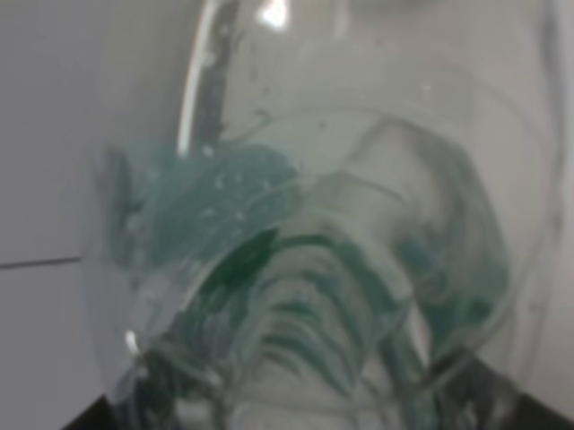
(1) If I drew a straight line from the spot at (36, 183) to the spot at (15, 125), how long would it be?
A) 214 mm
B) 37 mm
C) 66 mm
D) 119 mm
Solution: B) 37 mm
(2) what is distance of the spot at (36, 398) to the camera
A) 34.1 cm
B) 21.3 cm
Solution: A) 34.1 cm
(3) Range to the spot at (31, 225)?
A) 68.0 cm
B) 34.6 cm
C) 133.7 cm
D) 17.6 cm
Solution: B) 34.6 cm
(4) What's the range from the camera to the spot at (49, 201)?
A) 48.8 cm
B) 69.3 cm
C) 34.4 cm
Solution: C) 34.4 cm
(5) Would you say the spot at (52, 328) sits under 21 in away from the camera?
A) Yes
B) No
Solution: A) Yes
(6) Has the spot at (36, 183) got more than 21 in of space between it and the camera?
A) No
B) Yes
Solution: A) No
